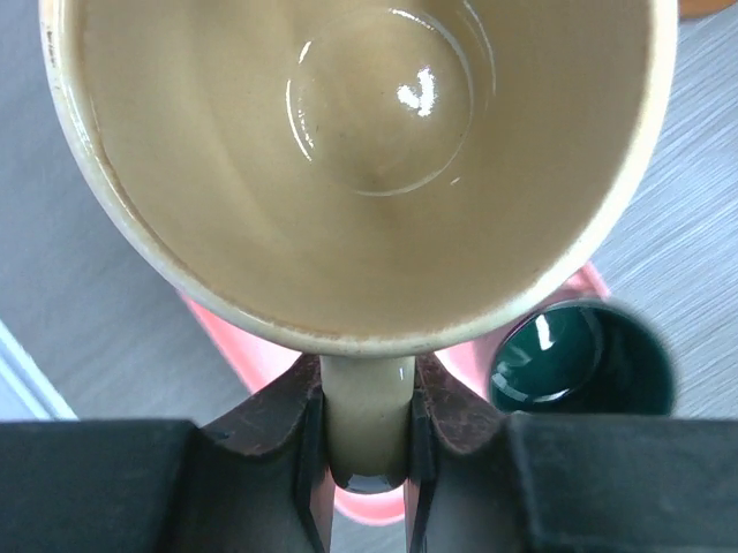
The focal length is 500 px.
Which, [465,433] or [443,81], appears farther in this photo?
[443,81]

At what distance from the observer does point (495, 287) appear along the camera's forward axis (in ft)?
0.268

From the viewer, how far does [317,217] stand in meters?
0.125

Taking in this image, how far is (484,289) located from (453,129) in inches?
2.55

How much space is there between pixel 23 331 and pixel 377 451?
1.156 ft

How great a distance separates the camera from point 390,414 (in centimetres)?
10.1

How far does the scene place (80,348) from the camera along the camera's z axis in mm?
352

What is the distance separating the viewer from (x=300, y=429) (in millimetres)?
82

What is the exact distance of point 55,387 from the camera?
14.10 inches

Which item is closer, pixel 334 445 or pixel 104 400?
pixel 334 445

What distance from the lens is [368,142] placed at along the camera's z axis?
138mm

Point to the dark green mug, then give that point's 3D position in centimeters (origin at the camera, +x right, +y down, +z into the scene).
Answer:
(582, 357), at (13.4, 5.1, 30.8)

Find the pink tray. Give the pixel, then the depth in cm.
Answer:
[245, 357], 34.0 cm

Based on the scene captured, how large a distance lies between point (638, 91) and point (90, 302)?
0.361 meters

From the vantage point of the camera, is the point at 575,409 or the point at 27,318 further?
the point at 27,318

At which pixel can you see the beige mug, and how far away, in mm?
(366,173), 138 mm

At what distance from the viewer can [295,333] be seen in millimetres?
80

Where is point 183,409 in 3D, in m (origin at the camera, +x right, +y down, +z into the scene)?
(-0.130, 0.094, 0.351)

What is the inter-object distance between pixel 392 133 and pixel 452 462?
10.1 cm

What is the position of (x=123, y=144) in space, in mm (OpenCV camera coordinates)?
(-42, -22, 85)
